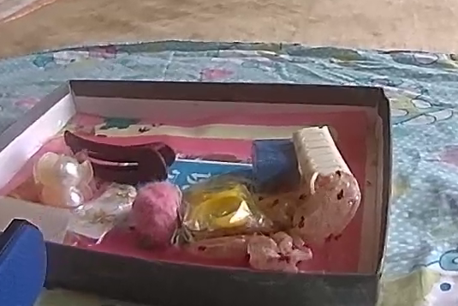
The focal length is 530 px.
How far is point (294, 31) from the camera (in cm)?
70.0
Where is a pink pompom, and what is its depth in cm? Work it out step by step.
Position in the image: (159, 201)
Opposite edges: (156, 182), (156, 246)
Span in pixels = 246 - 182 = 64 px
Real span ≈ 4.0 cm
Depth = focal length * real span / span in pixels = 530 * 4.0 / 64 = 33.1 cm
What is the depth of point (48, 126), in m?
0.459
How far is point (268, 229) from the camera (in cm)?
30.3
